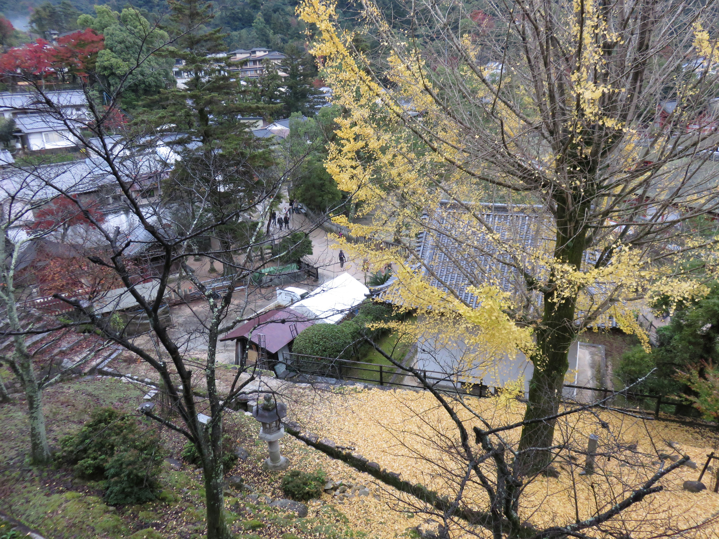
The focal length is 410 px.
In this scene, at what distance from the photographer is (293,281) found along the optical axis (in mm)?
18188

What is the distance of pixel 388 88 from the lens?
8453 mm

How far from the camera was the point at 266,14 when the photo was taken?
159ft

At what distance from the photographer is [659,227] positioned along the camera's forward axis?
589cm

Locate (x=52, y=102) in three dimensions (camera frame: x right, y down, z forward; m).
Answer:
(-2.55, -1.39, 3.38)

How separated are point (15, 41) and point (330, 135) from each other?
29.3 metres

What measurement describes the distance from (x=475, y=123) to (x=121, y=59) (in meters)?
24.8

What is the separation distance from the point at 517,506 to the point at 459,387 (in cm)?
564

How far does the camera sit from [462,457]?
415cm

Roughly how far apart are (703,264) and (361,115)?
6.66 metres

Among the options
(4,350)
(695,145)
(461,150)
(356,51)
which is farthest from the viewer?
(4,350)

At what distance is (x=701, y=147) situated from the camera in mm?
5371

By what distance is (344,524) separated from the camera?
6.32 metres

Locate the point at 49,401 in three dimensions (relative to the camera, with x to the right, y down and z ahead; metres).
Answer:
(-7.06, 3.02, 9.27)

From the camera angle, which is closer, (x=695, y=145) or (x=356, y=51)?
(x=695, y=145)

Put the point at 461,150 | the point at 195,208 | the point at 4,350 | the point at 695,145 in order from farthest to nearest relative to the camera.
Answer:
the point at 4,350
the point at 195,208
the point at 461,150
the point at 695,145

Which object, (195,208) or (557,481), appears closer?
(557,481)

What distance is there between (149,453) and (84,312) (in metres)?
3.67

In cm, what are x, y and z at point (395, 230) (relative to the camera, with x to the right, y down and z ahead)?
(76, -83, 864)

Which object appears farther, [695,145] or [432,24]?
[432,24]

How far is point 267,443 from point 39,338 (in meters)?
7.71

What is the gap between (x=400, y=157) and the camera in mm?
7957

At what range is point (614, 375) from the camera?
10242 mm
